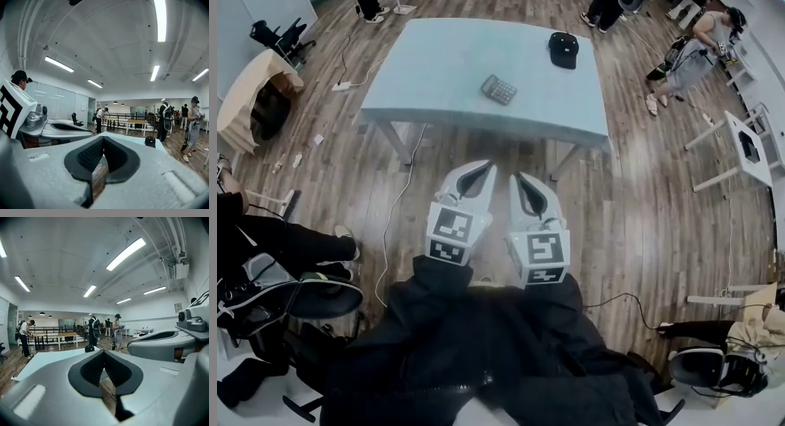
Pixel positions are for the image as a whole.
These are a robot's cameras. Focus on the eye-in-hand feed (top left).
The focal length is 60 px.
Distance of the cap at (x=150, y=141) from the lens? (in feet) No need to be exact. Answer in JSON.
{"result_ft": 2}
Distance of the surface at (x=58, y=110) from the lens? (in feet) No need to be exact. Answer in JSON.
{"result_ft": 9}
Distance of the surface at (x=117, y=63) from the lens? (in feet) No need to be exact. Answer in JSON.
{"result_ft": 9}
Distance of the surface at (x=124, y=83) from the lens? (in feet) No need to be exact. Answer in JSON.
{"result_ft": 15}
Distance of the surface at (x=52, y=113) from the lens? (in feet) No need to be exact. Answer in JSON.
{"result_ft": 8}
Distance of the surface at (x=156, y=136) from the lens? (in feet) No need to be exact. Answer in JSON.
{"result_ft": 8}
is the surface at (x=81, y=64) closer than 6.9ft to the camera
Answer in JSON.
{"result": false}
